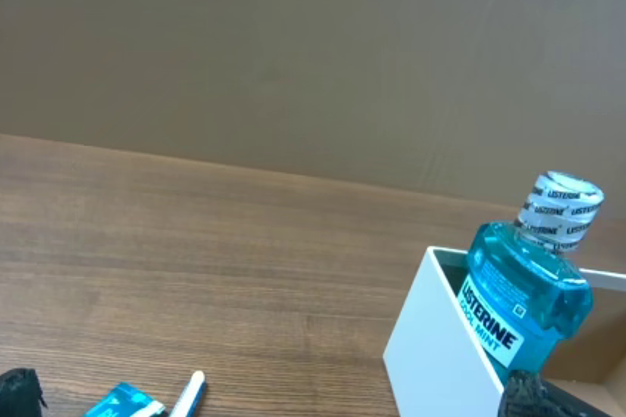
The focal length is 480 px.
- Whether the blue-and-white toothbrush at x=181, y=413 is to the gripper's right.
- No.
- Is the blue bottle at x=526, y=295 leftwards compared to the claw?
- No.
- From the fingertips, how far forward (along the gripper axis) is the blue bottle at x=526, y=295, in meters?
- About 0.137 meters.
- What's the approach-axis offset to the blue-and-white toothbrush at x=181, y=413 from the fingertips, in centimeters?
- About 12.8 centimeters.
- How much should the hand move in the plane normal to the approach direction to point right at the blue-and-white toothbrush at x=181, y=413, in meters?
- 0.052 meters left; 0.147 meters down.
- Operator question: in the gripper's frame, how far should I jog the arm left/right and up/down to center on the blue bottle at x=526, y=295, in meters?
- 0.133 meters right; 0.071 meters down.
